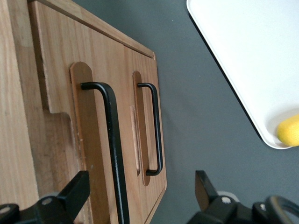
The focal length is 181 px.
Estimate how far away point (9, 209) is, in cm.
9.0
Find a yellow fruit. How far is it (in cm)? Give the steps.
Pixel: (289, 130)
Opposite edges: (287, 118), (287, 145)
Span in pixels = 145 − 118 = 27 px
True span ≈ 5.0 cm
Distance = focal length × true span / span in pixels = 181 × 5.0 / 27 = 33.5 cm
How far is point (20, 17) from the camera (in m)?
0.13
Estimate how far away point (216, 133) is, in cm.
40.7
